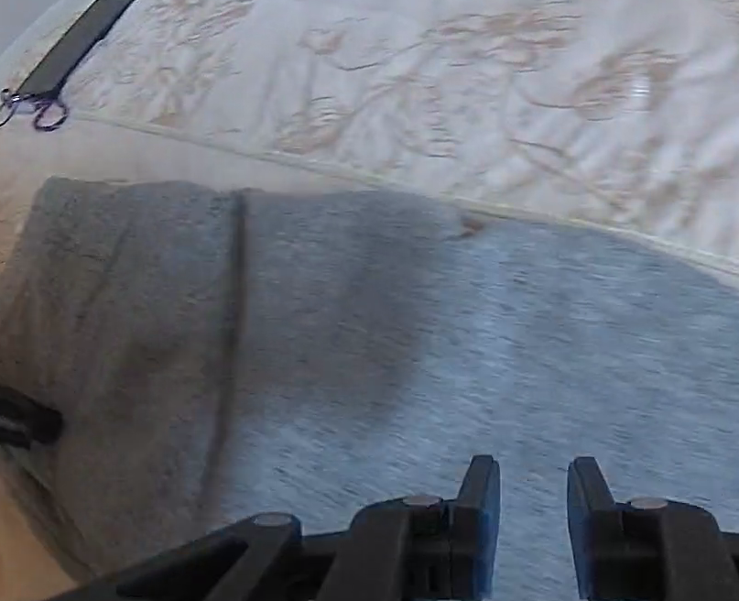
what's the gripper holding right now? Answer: nothing, it's empty
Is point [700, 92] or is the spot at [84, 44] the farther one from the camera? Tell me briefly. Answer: Looks like the spot at [84, 44].
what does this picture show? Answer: a black gripper with open jaws over a piece of grey fabric, with a pale patterned cloth behind it.
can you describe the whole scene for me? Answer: a grey piece of fabric is spread out under an open black gripper. behind it is a pale, wrinkled cloth with a tan swirly pattern, and a dark strap-like thing with purplish loops at its end sits in the top left corner. part of some other black object pokes in at the left edge.
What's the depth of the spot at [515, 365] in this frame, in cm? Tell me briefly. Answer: 24.2 cm.
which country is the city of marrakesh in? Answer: marrakesh is in morocco.
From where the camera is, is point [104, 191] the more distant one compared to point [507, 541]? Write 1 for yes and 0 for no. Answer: 1
